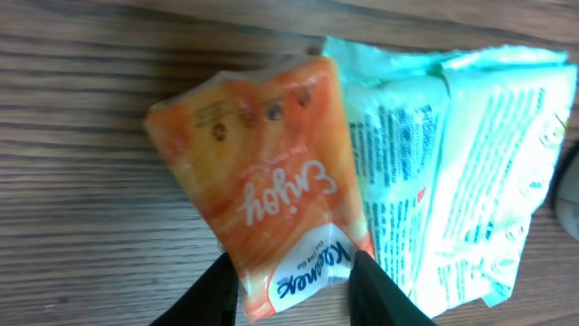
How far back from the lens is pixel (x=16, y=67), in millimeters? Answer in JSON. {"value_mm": 83}
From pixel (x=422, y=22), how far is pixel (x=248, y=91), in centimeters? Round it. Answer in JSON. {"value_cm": 7}
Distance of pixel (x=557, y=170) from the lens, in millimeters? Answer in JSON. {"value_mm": 137}
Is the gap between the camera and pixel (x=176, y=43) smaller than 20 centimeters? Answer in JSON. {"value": true}
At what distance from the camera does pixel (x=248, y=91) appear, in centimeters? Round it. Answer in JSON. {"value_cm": 7}
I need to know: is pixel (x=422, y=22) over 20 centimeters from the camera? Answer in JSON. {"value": false}
